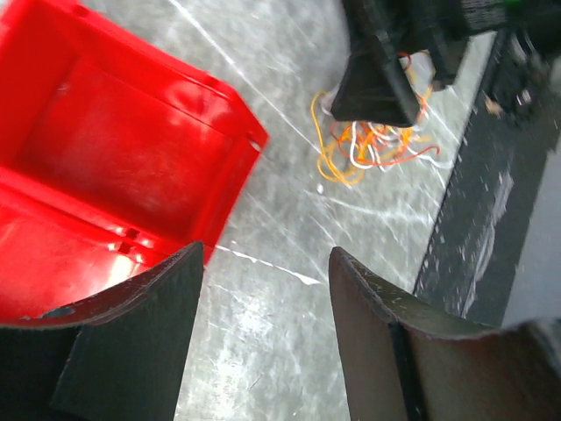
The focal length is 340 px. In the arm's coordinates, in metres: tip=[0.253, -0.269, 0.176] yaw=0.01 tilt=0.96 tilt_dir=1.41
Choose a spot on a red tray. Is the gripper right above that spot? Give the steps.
Red tray: pixel (129, 149)
Spot straight below the gripper: (229, 242)
Error right in the image ≈ -0.086 m
Error up in the image ≈ 0.077 m
Image right, in the arm's axes = (cos(yaw), sin(yaw)) = (cos(0.01), sin(0.01)) = (1.000, 0.010)
Image up, in the arm's axes = (-sin(yaw), cos(yaw)) = (-0.010, 1.000)
Move = error right × image right + error up × image up = -0.086 × (1.000, 0.010) + 0.077 × (-0.010, 1.000) = (-0.087, 0.076) m
Goal = tip + move = (0.253, -0.269) + (-0.087, 0.076) = (0.166, -0.193) m
Length of the move = √((-0.087)² + 0.076²) = 0.116 m
Lined up (within 0.02 m)? 0.116 ≥ 0.02, so no
